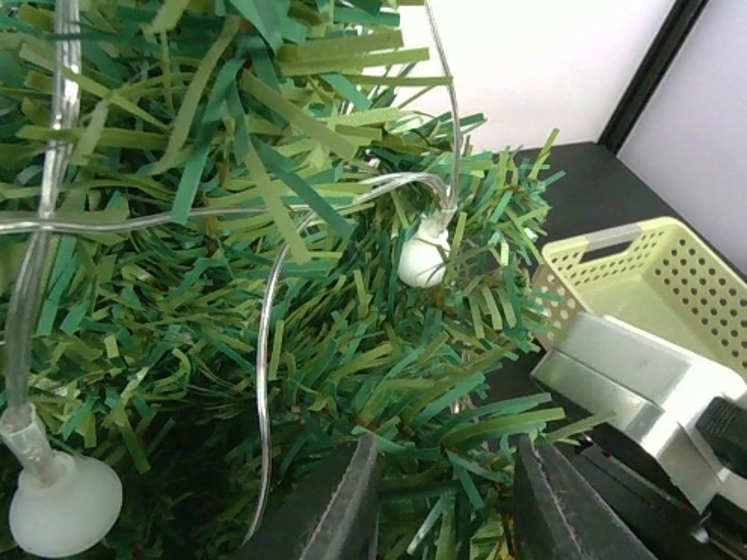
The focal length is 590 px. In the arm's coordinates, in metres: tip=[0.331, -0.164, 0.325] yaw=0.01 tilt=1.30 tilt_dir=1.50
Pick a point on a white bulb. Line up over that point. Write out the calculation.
White bulb: at (61, 516)
Going straight down, the gripper lands at: (431, 501)
Error right in the image ≈ -0.057 m
Error up in the image ≈ -0.009 m
Image right, in the arm's axes = (cos(yaw), sin(yaw)) = (cos(0.01), sin(0.01)) = (1.000, 0.010)
Image up, in the arm's axes = (-sin(yaw), cos(yaw)) = (-0.010, 1.000)
Move = error right × image right + error up × image up = -0.057 × (1.000, 0.010) + (-0.009) × (-0.010, 1.000) = (-0.057, -0.010) m
New position = tip + move = (0.331, -0.164) + (-0.057, -0.010) = (0.274, -0.174) m
Length of the move = √((-0.057)² + (-0.010)²) = 0.058 m
Lined up already (within 0.02 m)? 0.058 ≥ 0.02, so no
